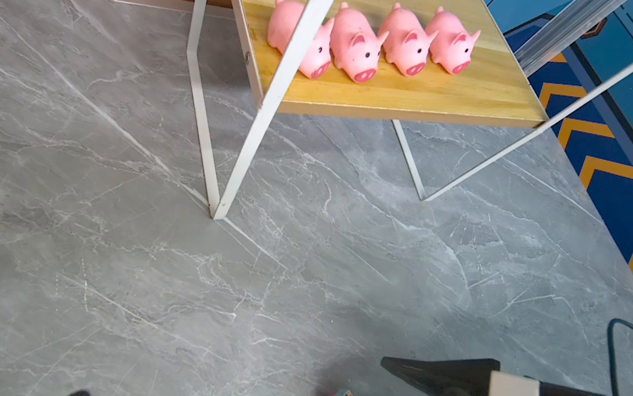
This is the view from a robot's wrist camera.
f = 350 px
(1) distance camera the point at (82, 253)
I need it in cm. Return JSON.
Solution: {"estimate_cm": 27.2}
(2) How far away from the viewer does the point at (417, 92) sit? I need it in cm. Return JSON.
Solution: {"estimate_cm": 29.2}
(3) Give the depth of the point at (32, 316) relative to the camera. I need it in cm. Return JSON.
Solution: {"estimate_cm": 23.9}
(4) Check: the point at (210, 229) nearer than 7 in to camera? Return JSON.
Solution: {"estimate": false}
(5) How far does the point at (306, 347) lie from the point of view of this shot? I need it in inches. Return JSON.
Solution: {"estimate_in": 13.1}
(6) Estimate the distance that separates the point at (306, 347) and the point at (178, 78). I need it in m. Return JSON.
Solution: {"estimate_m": 0.303}
